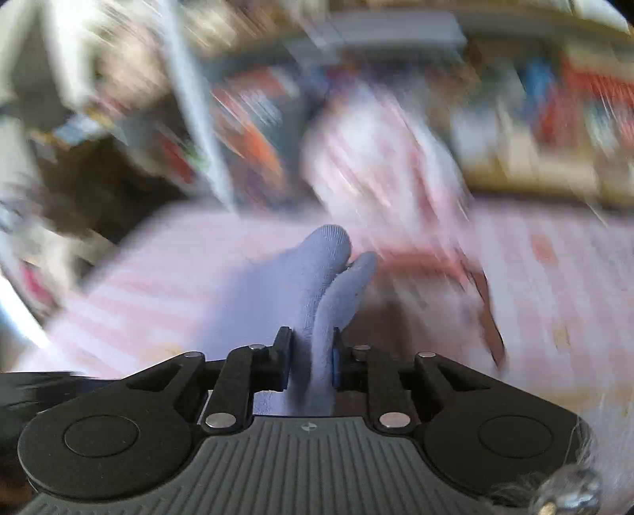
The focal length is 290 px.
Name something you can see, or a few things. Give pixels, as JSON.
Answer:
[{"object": "shelves", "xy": [555, 119]}]

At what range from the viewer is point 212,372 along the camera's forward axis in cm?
8.3

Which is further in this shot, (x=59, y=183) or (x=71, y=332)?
(x=59, y=183)

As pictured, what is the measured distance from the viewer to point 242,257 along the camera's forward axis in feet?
1.45

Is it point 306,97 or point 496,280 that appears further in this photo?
point 306,97

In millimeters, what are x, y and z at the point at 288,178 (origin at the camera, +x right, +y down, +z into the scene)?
(-29, -136, 458)

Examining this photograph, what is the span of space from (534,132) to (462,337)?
1.184 ft

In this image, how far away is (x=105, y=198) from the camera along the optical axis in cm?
57.2

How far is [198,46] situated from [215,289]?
0.45m

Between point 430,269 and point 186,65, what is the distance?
0.54 meters

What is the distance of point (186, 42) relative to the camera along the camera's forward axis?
407 mm

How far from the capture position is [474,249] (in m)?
0.31

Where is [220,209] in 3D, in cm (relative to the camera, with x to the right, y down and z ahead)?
(-19.7, -12.5, 65.0)

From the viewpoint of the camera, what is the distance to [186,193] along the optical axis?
72.2 centimetres

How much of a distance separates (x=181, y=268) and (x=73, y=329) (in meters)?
0.26

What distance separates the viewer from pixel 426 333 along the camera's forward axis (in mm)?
245

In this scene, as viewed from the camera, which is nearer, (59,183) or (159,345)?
(159,345)

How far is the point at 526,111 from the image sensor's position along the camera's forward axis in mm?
335
